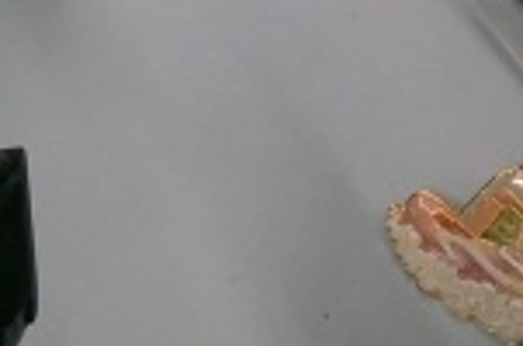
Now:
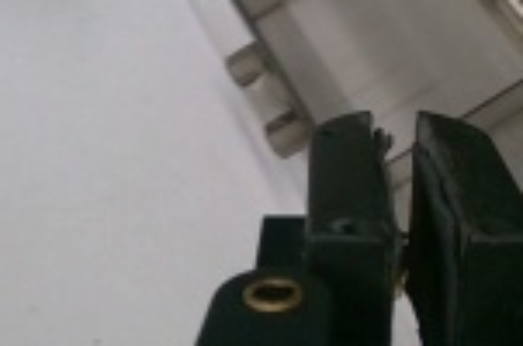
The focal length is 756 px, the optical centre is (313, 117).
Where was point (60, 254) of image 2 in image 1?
[263, 206]
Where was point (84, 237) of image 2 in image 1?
[293, 183]
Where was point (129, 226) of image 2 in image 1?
[353, 168]
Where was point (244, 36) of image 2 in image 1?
out of view
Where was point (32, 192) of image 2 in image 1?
[216, 131]
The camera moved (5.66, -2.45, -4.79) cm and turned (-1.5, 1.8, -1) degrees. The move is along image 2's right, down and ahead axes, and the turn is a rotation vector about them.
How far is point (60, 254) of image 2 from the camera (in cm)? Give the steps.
Match in image 1: (263, 206)
Lens distortion: small
Corrected for the turn = (263, 206) rotated by (1.5, -1.8, 1) degrees = (238, 185)
Parallax in x = 238 - 60 = 178 px
Pixels from centre = 238 - 313 = -75 px
Depth = (focal length * move right - pixels from centre * move ahead) / parallax = (756 * 5.66 - (-75) * (-4.79)) / 178 = (4278.96 - 359.25) / 178 = 3919.71 / 178 = 22.0 cm
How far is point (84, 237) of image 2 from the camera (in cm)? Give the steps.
Match in image 1: (293, 183)
Lens distortion: small
Corrected for the turn = (293, 183) rotated by (1.5, -1.8, 1) degrees = (268, 163)
Parallax in x = 268 - 84 = 184 px
Pixels from centre = 268 - 313 = -45 px
Depth = (focal length * move right - pixels from centre * move ahead) / parallax = (756 * 5.66 - (-45) * (-4.79)) / 184 = (4278.96 - 215.55) / 184 = 4063.41 / 184 = 22.1 cm
